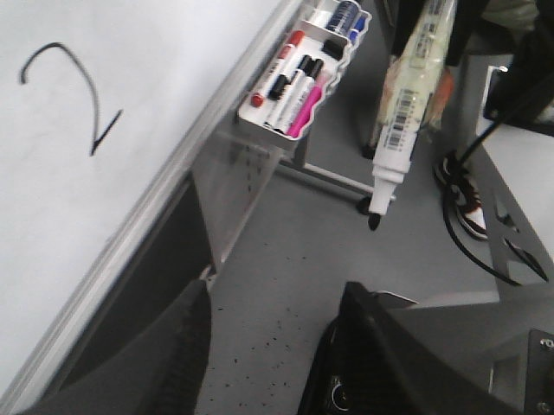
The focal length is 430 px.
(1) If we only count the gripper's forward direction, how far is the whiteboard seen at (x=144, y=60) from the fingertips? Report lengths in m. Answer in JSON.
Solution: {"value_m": 0.216}
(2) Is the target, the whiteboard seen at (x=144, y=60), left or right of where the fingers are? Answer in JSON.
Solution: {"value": "left"}
